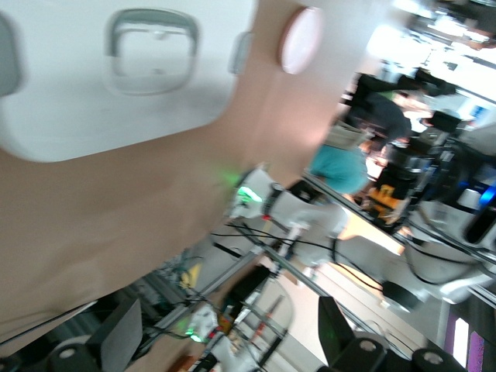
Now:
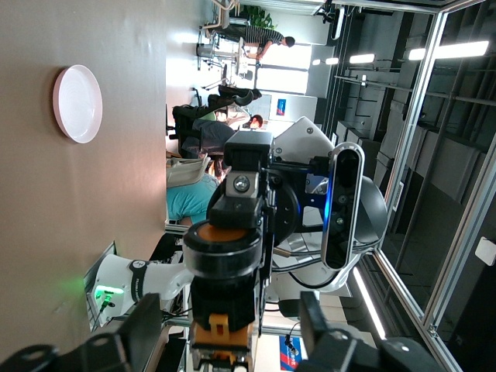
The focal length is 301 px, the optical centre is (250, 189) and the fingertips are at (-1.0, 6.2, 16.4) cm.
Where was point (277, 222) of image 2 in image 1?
[439, 180]
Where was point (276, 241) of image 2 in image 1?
[425, 196]
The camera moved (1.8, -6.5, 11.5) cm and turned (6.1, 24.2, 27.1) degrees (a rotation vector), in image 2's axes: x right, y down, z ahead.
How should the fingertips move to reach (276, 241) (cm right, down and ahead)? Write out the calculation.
Match in image 1: (425, 196)
Lens distortion: small
With the camera's turn undone = (425, 196) rotated by (-6.1, -24.2, -27.1) degrees = (279, 182)
Shift in y = 182 − 241 = -59 px
Pixels from centre = 182 − 189 = -7 px
Depth = (focal length × move down − pixels from centre × move ahead) ÷ shift = (301 × (-6.5) − (-7) × 11.5) ÷ (-59) = (-1956.5 − (-80.5)) ÷ (-59) = -1876 ÷ (-59) = 31.8 cm
Right of the camera = (x − centre x) × depth ÷ focal length = (276 − 250) × 31.8 ÷ 301 = 2.7 cm
Down from the camera = (y − centre y) × depth ÷ focal length = (241 − 189) × 31.8 ÷ 301 = 5.5 cm
Offset = (right, down, depth) − fingertips = (2.7, 5.5, 31.8) − (-1.0, 6.2, 16.4) = (3.7, -0.7, 15.4) cm
Would closing now pinch that exact spot? no
